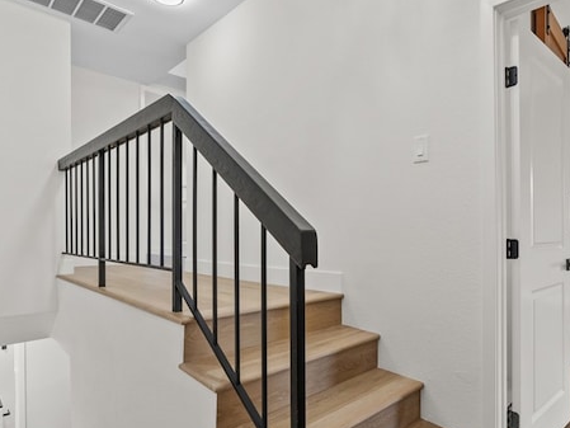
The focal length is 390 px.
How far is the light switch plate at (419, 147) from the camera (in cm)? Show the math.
Opposite edges: (421, 135), (420, 163)
Real size: about 13.8 cm
Size in pixels = sqrt((421 - 420)^2 + (163 - 135)^2) = 28 px
Depth = focal length * real size / size in pixels = 390 * 13.8 / 28 = 192.2 cm
